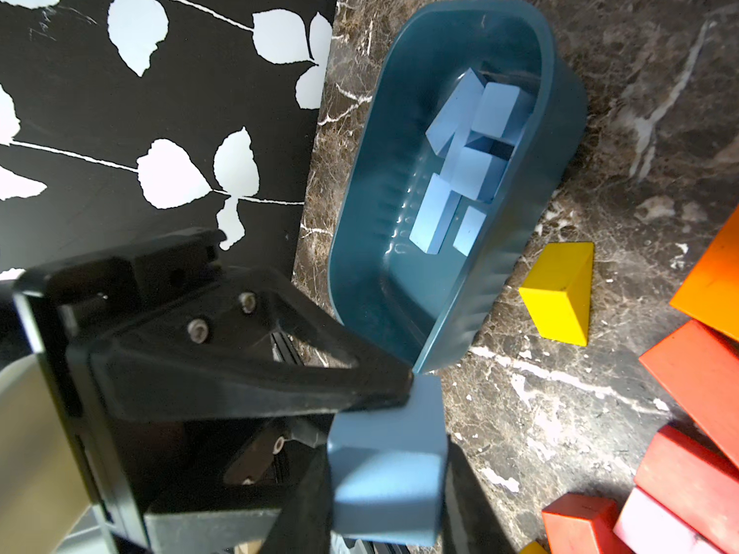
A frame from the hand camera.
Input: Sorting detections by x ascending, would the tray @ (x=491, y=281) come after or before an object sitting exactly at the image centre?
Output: After.
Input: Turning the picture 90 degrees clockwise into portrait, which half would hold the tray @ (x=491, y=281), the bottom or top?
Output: Bottom.
